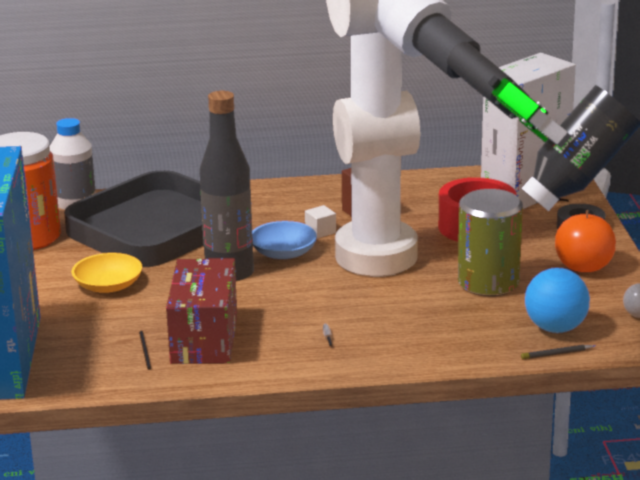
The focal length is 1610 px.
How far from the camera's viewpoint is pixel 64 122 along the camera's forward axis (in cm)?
212.2

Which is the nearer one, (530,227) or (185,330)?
(185,330)

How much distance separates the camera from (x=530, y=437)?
261.1 cm

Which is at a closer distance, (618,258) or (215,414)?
(215,414)

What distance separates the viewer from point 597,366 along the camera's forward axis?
5.796 ft

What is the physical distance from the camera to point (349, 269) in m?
1.97

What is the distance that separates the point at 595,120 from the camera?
1356 mm

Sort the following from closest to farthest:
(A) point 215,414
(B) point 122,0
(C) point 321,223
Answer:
(A) point 215,414
(C) point 321,223
(B) point 122,0

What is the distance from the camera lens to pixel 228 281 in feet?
5.92

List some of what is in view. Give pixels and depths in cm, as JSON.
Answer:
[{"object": "bowl", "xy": [107, 272], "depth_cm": 197.6}, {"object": "box", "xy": [202, 311], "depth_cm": 175.6}]

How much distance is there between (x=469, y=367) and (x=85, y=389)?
1.374 ft

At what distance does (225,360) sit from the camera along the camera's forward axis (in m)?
1.78

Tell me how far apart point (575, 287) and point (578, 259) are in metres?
0.14

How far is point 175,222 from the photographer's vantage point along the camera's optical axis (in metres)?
2.10

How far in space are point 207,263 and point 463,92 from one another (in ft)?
2.08

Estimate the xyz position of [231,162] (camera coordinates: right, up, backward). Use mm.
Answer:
(-104, 91, -1894)

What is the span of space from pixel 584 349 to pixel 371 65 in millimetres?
404

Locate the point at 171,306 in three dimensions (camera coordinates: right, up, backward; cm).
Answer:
(-16.2, -7.2, -175.5)
